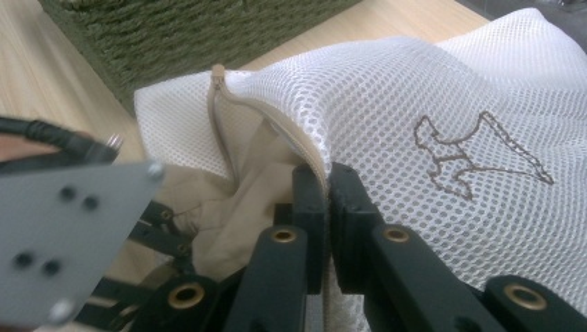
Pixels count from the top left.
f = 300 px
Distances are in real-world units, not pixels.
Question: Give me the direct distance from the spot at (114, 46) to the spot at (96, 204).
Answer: 20.6 cm

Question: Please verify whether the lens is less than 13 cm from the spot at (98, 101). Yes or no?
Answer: no

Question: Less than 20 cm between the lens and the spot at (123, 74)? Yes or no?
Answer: no

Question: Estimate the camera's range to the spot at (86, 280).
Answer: 8.4 cm

